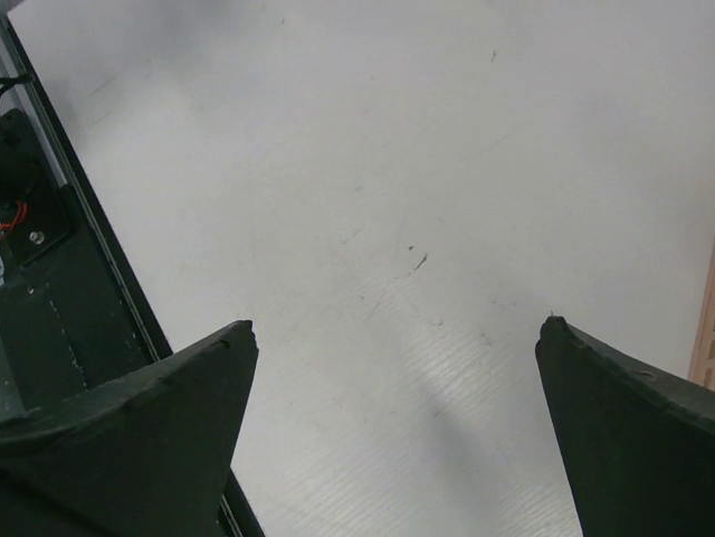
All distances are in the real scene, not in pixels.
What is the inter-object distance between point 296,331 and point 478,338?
159 millimetres

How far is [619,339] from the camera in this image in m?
0.354

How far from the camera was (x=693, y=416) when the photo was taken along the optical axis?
0.231ft

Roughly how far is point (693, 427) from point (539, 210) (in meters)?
0.357

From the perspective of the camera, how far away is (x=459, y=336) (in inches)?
15.35

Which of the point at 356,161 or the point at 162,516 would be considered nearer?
the point at 162,516

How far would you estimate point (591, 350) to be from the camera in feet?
0.351

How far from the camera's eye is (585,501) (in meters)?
0.108

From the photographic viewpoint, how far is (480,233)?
16.11 inches

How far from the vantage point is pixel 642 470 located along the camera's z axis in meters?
0.081

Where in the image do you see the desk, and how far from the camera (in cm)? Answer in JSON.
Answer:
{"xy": [373, 168], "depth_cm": 45.6}

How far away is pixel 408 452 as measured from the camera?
37.6 cm

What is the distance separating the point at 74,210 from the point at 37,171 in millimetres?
67

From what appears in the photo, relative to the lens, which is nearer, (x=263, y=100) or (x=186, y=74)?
(x=263, y=100)

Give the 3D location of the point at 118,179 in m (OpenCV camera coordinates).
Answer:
(-0.252, -0.095, 0.537)

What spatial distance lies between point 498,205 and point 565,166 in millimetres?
67

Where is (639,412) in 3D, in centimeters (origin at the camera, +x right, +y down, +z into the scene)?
(5.1, 2.6, 8.3)

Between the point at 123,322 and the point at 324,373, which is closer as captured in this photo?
the point at 324,373
